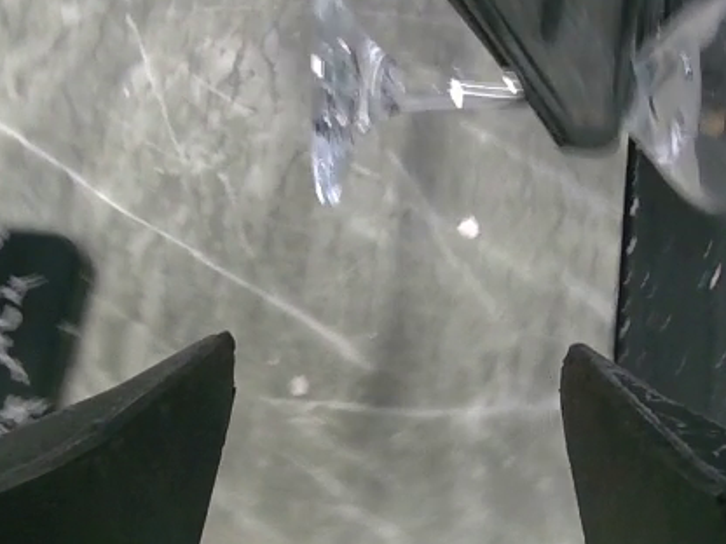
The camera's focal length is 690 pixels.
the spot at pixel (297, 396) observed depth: 29.7 cm.
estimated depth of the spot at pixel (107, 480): 9.4 cm.
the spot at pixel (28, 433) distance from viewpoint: 9.5 cm.
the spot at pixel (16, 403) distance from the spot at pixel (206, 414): 18.3 cm.
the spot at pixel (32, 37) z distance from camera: 36.0 cm.
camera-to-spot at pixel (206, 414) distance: 13.4 cm.
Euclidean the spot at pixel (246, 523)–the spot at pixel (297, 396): 5.5 cm.
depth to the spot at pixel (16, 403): 28.1 cm.
